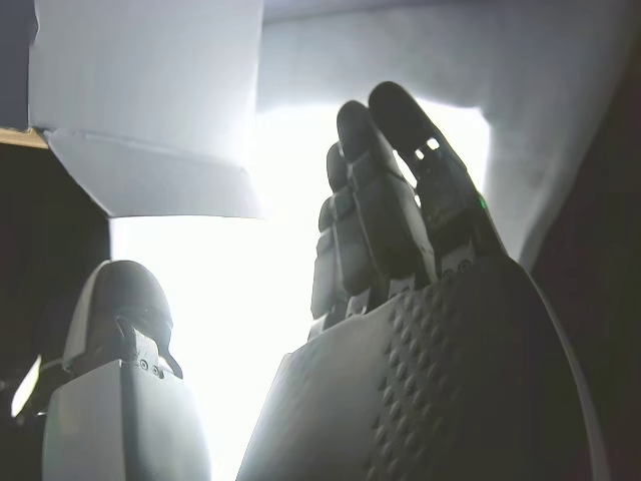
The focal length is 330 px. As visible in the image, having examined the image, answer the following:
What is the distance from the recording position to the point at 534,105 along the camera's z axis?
0.861ft

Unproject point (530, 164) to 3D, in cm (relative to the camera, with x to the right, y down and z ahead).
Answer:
(15.3, -7.4, 26.9)

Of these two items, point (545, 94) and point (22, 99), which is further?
point (545, 94)

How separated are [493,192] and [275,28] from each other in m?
0.299

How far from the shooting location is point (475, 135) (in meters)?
0.281

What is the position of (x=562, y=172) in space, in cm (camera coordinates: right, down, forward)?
(17.9, -6.8, 26.8)

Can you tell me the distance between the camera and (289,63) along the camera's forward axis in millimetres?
364

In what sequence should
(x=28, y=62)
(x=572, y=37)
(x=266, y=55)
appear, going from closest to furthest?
1. (x=28, y=62)
2. (x=572, y=37)
3. (x=266, y=55)

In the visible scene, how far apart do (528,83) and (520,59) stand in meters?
0.021

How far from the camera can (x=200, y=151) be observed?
21.7 cm

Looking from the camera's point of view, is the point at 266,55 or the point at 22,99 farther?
the point at 266,55

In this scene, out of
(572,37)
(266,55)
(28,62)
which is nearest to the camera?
(28,62)

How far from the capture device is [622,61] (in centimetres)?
24.7

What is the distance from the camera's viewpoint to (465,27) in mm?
279

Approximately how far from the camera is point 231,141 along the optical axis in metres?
0.238

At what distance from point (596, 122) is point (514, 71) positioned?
7.7cm

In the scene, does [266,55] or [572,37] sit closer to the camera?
[572,37]

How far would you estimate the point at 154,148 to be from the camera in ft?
0.616

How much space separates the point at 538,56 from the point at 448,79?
69 mm

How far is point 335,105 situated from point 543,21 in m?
0.191

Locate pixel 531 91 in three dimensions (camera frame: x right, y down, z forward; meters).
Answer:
(0.151, -0.131, 0.262)

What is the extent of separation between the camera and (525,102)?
264mm

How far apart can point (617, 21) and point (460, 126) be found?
0.132 m
